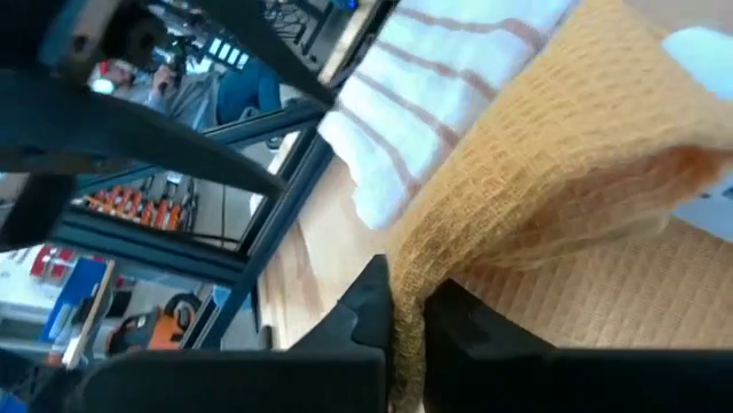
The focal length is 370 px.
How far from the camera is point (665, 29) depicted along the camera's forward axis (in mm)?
153

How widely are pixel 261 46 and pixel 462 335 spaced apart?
0.322ft

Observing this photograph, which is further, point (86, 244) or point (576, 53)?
point (86, 244)

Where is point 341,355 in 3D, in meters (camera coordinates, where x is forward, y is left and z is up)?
(0.034, 0.002, -0.014)

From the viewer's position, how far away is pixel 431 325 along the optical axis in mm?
74

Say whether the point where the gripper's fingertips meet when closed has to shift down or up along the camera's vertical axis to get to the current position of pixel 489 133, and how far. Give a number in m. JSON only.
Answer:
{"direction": "up", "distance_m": 0.035}

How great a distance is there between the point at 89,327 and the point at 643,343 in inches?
123.66

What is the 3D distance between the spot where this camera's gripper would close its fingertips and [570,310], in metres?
0.082

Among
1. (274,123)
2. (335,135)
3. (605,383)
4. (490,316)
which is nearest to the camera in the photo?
(605,383)

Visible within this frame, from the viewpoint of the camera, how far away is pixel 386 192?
0.226 meters

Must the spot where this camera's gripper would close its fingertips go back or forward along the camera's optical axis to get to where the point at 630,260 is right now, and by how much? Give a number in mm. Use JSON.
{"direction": "forward", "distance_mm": 25}

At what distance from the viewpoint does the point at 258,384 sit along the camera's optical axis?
3.5cm

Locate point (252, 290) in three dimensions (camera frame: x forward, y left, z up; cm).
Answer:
(43.8, 13.2, -9.8)

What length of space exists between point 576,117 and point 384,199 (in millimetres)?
149

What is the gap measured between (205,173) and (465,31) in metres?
0.190

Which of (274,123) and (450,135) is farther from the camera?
(274,123)

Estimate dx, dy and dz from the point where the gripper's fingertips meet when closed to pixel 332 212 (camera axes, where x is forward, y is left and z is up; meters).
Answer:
(0.235, 0.040, 0.013)

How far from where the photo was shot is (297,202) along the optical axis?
41.3cm

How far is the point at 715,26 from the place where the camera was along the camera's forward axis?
13.9 cm

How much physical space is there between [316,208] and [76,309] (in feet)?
10.009

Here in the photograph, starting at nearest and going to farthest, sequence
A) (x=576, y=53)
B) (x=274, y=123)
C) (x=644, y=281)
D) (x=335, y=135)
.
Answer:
(x=576, y=53) < (x=644, y=281) < (x=335, y=135) < (x=274, y=123)

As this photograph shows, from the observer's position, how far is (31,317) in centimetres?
291.7

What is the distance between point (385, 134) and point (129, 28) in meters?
0.159

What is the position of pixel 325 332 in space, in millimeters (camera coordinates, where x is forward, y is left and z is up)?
(60, 6, -20)

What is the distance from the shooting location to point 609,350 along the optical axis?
0.117 feet

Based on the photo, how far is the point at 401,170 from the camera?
226mm

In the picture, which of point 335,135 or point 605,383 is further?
point 335,135
